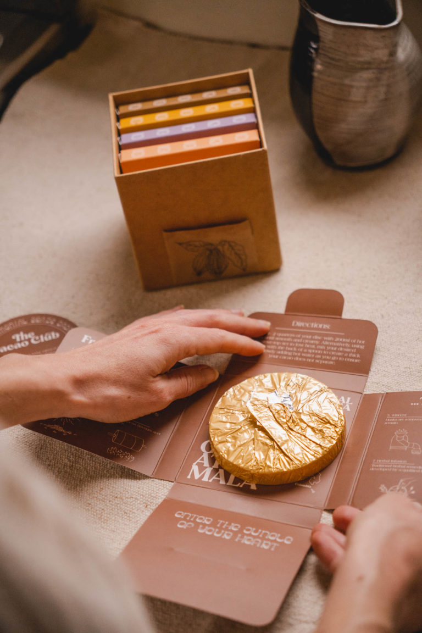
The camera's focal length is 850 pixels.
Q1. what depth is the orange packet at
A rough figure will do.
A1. I'd say 58 cm.

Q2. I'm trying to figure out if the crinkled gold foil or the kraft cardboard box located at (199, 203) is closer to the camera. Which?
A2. I'd say the crinkled gold foil.

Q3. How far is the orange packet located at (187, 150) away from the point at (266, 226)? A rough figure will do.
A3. That's roughly 8 cm.

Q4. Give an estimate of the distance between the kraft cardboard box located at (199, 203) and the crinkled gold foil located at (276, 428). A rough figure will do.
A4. Approximately 17 cm.

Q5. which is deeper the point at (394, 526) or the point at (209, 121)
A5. The point at (209, 121) is deeper.

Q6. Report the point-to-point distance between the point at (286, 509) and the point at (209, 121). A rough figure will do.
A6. About 28 cm apart.

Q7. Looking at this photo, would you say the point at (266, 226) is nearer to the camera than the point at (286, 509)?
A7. no

